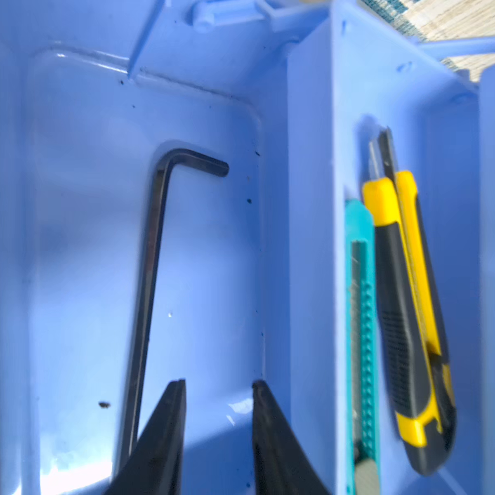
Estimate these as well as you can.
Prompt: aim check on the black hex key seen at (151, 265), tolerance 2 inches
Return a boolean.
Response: true

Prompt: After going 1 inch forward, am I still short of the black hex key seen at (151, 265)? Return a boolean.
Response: true

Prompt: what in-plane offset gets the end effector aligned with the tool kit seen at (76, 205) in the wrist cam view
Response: 2.6 inches left and 1.6 inches up

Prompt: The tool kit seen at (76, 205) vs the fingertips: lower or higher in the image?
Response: higher

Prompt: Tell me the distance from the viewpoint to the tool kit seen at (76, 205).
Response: 5.4 inches

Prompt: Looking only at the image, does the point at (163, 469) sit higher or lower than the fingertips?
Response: lower

